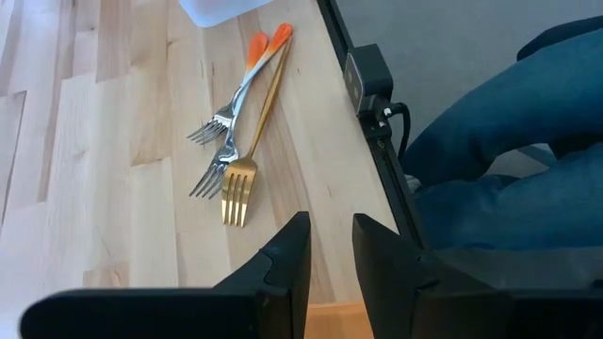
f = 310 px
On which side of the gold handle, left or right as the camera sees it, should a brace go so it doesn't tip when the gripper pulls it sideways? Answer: right
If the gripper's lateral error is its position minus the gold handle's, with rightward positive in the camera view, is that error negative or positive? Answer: positive
